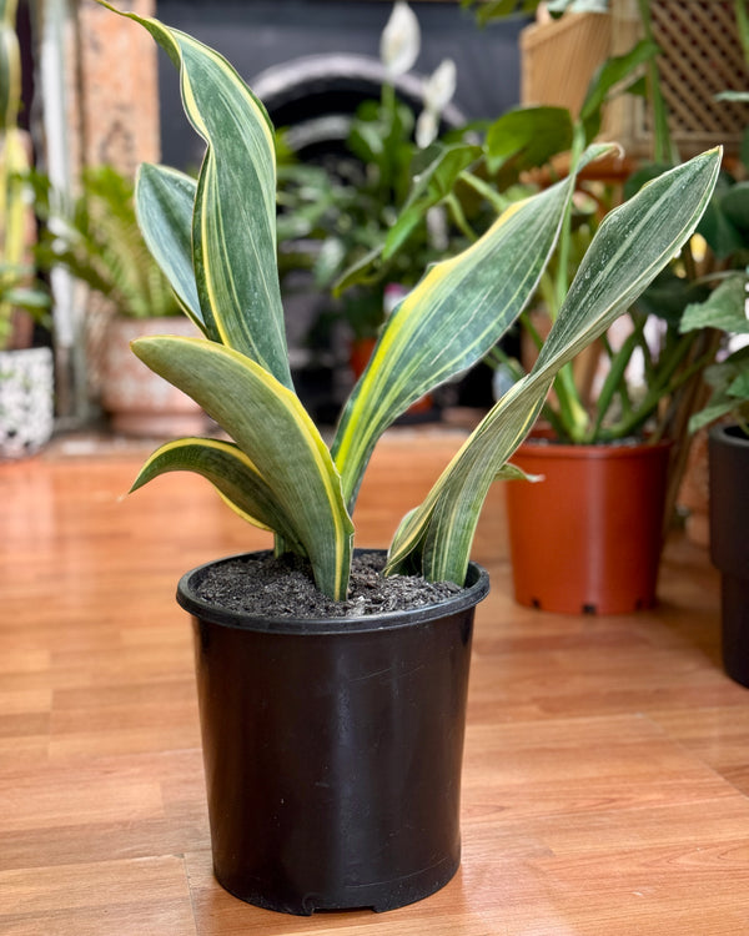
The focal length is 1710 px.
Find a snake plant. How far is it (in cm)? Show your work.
Pixel: (405, 353)
Edge pixels: (140, 338), (599, 333)
Apparent size = √((599 − 140)² + (338 − 333)²) = 459 px
True size ≈ 28.6 cm
Depth = focal length × true size / apparent size = 1710 × 28.6 / 459 = 106.5 cm
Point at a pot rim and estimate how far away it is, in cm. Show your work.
Pixel: (330, 624)
Edge pixels: (182, 607), (484, 597)
Apparent size = √((484 − 182)² + (607 − 597)²) = 302 px
True size ≈ 18.6 cm
Depth = focal length × true size / apparent size = 1710 × 18.6 / 302 = 105.3 cm
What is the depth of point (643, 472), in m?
1.73
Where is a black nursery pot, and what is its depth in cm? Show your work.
Pixel: (335, 751)
Edge pixels: (325, 909), (342, 619)
Apparent size = √((342 − 325)² + (909 − 619)²) = 290 px
True size ≈ 18.1 cm
Depth = focal length × true size / apparent size = 1710 × 18.1 / 290 = 106.7 cm
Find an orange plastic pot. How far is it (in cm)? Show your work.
Pixel: (587, 526)
Edge pixels: (567, 612), (607, 446)
Apparent size = √((607 − 567)² + (612 − 446)²) = 171 px
True size ≈ 17.4 cm
Depth = focal length × true size / apparent size = 1710 × 17.4 / 171 = 174.0 cm
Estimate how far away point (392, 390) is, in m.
1.12
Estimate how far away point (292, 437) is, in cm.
101.8
